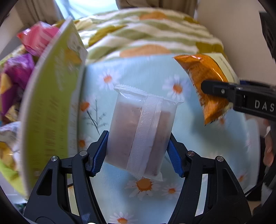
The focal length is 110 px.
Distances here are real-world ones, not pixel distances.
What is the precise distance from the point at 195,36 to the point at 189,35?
49 millimetres

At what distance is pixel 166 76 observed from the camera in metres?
0.210

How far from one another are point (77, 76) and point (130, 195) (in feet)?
0.801

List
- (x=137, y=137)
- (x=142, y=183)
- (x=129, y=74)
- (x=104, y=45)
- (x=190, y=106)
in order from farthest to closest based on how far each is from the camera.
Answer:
1. (x=104, y=45)
2. (x=129, y=74)
3. (x=190, y=106)
4. (x=142, y=183)
5. (x=137, y=137)

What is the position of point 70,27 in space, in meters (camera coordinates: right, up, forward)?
(-0.133, 0.157, 0.132)

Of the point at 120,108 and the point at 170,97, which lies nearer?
the point at 120,108

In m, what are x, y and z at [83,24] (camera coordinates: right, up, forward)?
(-0.450, 0.680, 0.589)

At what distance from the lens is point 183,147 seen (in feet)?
0.266

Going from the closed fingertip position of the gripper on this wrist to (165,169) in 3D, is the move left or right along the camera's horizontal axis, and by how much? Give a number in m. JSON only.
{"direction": "right", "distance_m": 0.045}

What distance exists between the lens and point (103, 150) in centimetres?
8.7

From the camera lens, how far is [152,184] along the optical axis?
14.0 centimetres

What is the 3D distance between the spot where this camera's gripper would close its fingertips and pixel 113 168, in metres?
0.082

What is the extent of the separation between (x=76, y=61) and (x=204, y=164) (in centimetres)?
25.5

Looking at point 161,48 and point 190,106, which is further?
point 161,48

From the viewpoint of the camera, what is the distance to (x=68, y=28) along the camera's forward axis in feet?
0.418

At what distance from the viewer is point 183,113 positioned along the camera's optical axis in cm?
18.0

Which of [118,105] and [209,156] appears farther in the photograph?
[209,156]

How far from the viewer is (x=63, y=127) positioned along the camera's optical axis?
130 mm

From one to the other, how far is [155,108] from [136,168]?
0.061m

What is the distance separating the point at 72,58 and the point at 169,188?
11.60 inches

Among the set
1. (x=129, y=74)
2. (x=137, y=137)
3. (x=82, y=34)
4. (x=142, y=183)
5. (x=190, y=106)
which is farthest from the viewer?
(x=82, y=34)

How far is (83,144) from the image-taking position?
167 mm

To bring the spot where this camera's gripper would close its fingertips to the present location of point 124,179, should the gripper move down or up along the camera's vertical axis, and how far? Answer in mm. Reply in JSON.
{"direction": "down", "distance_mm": 86}

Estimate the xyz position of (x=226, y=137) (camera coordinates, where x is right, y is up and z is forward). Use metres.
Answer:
(0.185, -0.065, 0.157)

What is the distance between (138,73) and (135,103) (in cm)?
12.9

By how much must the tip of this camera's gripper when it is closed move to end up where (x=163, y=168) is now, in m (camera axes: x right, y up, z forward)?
(0.041, -0.068, 0.017)

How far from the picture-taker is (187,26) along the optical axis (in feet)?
1.950
